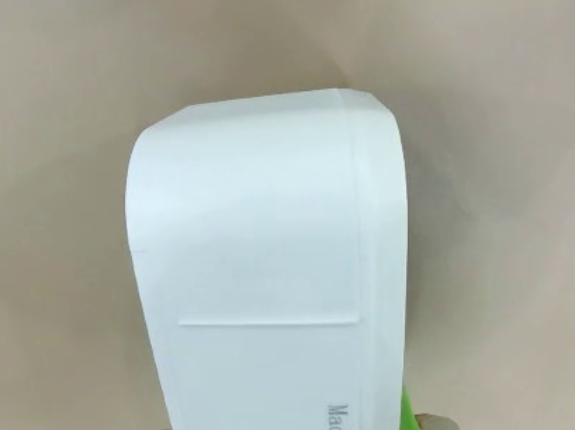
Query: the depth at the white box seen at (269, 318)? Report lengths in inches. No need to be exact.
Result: roughly 3 inches
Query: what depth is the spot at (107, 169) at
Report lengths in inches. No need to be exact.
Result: roughly 6 inches
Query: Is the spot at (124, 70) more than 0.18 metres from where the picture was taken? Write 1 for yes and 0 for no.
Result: 0
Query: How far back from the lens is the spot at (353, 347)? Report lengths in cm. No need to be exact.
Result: roughly 9 centimetres
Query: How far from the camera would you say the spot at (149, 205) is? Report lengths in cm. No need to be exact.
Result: roughly 8 centimetres
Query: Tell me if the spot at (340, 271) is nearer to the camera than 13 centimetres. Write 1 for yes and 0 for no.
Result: 1
